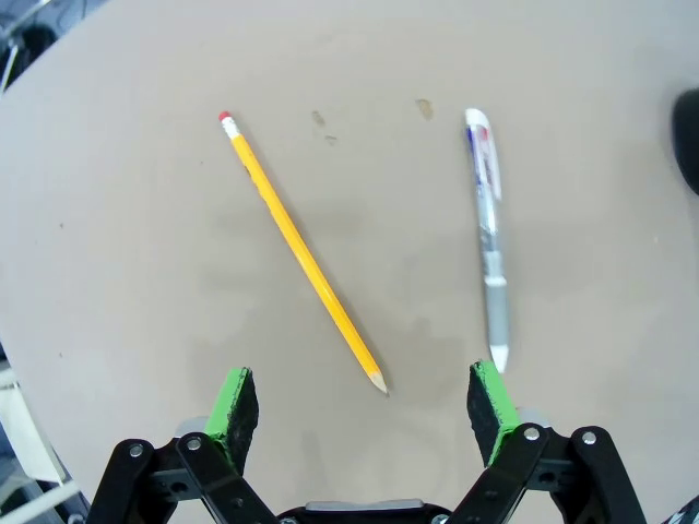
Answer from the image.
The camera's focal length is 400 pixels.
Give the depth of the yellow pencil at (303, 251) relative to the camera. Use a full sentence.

The distance between the lens and the yellow pencil at (303, 251) is 21.2 centimetres.

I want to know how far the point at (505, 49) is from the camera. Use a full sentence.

The camera is separated from the point at (505, 49) by 19.5 centimetres.

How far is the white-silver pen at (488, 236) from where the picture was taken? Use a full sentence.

The white-silver pen at (488, 236) sits 20.4 centimetres from the camera.

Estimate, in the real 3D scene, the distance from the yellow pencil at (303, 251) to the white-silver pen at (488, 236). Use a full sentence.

As the crow flies, the yellow pencil at (303, 251) to the white-silver pen at (488, 236) is 10.0 centimetres.

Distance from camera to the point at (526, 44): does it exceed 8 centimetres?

yes

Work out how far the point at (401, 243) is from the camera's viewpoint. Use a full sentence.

The photo places the point at (401, 243) at a depth of 21.1 centimetres.

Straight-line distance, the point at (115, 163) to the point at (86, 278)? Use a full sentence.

The distance separating the point at (115, 163) and the point at (86, 278) is roughly 7.9 centimetres.

